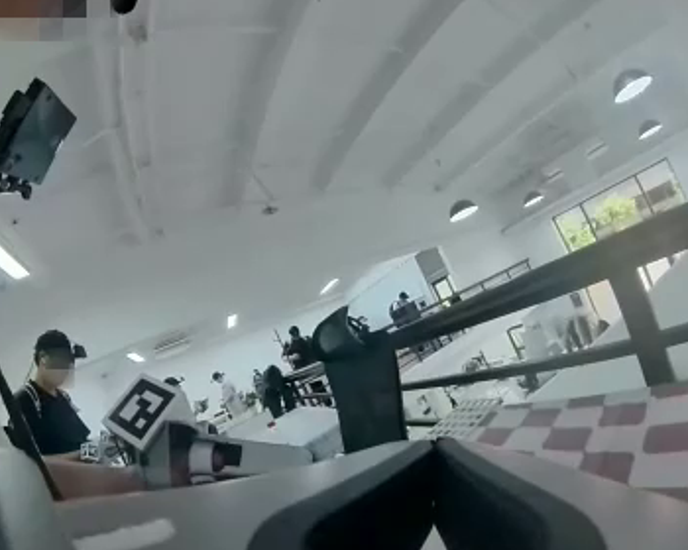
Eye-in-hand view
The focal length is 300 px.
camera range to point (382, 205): 18.3 feet
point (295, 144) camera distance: 13.6 feet
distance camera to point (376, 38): 9.6 feet
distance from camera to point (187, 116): 10.4 feet
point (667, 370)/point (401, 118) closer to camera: point (667, 370)
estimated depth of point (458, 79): 11.6 feet
